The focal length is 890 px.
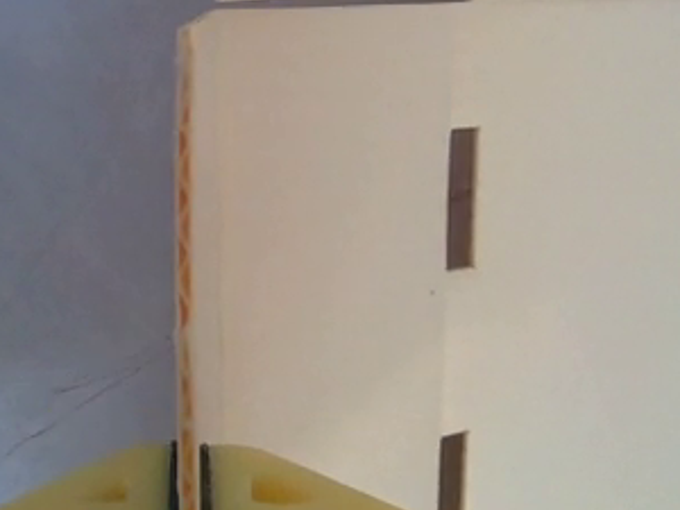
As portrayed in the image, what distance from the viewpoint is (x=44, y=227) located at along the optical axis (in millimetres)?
123

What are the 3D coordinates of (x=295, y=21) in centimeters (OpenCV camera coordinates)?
(-0.6, -3.0, 11.2)

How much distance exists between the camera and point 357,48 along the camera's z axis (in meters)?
0.118

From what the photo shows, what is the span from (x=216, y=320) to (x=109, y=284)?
0.022 metres

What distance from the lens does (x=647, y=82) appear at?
5.73 inches

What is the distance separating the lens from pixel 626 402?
0.158 meters

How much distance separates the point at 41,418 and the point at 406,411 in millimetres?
53

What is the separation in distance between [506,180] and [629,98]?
0.083 ft

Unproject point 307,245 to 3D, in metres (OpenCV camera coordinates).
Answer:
(-0.005, -0.001, 0.121)

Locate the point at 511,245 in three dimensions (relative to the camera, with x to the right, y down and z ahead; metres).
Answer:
(0.025, -0.002, 0.139)

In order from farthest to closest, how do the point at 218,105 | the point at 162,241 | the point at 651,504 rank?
1. the point at 651,504
2. the point at 162,241
3. the point at 218,105

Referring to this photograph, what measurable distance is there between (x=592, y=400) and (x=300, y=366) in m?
0.055

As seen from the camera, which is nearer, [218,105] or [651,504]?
[218,105]

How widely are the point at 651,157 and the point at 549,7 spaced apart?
0.032 m

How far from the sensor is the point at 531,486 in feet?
0.498

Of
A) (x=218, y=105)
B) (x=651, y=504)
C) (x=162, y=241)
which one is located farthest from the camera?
(x=651, y=504)

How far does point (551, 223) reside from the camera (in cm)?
14.2

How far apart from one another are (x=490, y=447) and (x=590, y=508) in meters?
0.025

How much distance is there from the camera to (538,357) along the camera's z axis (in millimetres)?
147

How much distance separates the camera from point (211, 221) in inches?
4.42

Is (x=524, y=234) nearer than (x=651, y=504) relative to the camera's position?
Yes

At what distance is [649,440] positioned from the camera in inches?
6.39
